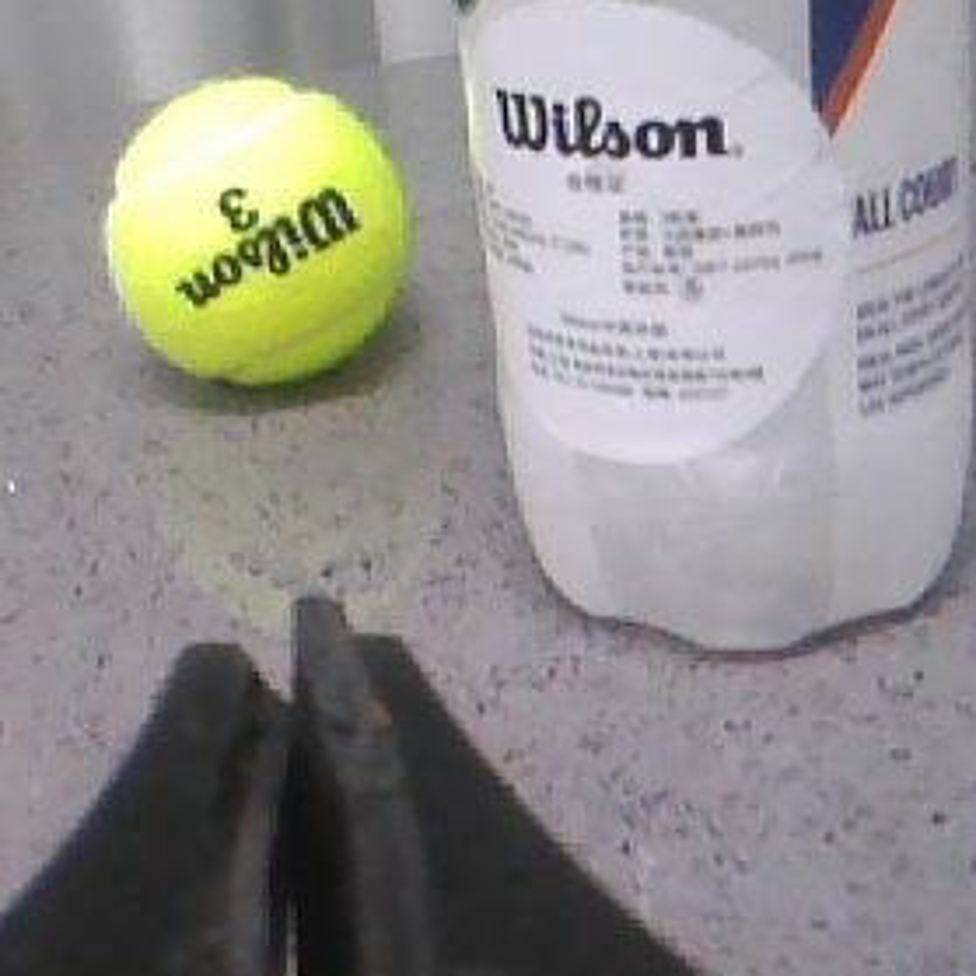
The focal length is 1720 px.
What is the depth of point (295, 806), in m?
0.11
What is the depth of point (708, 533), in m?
0.26
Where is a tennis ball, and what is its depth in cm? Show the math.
Pixel: (260, 215)
Opposite edges: (106, 230), (411, 230)
Apparent size = 411 - 106 = 305 px
Physical size ≈ 6.6 cm
Distance from the camera = focal length * physical size / apparent size = 1720 * 6.6 / 305 = 37.2 cm
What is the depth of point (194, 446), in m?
0.37
